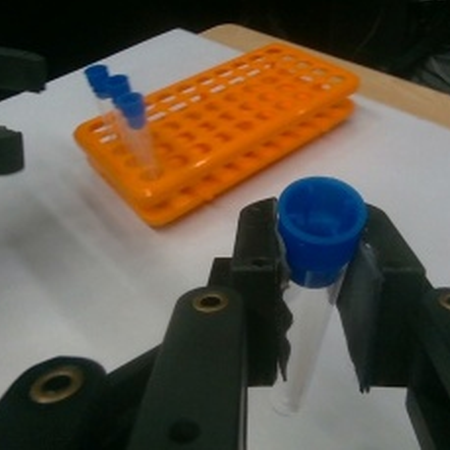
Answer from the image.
**Question:** A point one quarter of the way from the blue cap located at (323,215) toward the blue-capped test tube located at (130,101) lies on which side of the blue cap located at (323,215), left or right?
a. left b. right
**Answer:** a

**Question:** If the photo is revealed on screen with a downward wipe, which of the blue cap located at (323,215) or the blue-capped test tube shows up first?
a. the blue cap b. the blue-capped test tube
**Answer:** b

**Question:** Which way should the wrist camera pan, right or left, to push the blue cap located at (323,215) out of the image soonest?
a. right b. left
**Answer:** b

**Question:** Pulling the blue-capped test tube toward the side edge of the photo it's closest to: right or left?
a. left b. right
**Answer:** a

**Question:** If the camera moved only as far as the blue cap located at (323,215) is away, would it still fall short of the blue-capped test tube?
a. no b. yes
**Answer:** b

**Question:** If a portrait-mode effect kept the foreground crisp and blurred the background, which of the blue cap located at (323,215) or the blue-capped test tube would end up sharper?
a. the blue-capped test tube b. the blue cap
**Answer:** b

